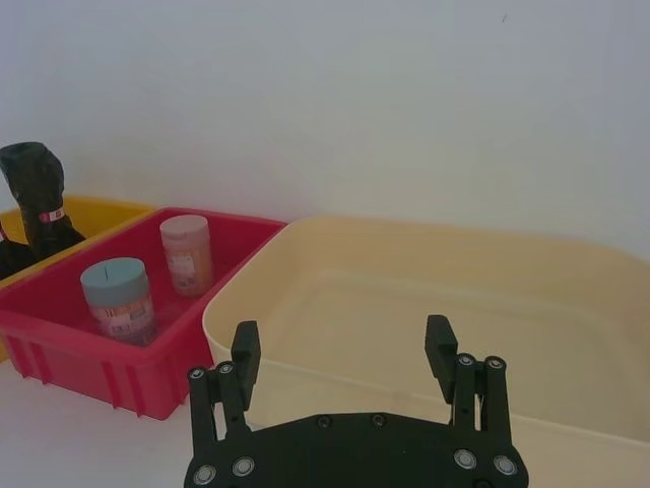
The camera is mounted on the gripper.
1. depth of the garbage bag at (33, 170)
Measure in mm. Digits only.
403
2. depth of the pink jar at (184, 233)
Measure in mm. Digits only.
412
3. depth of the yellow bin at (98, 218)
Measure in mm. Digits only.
540
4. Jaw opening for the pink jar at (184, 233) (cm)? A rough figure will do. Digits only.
5
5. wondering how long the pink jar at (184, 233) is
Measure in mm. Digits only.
88
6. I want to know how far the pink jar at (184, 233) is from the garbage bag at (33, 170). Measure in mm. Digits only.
166
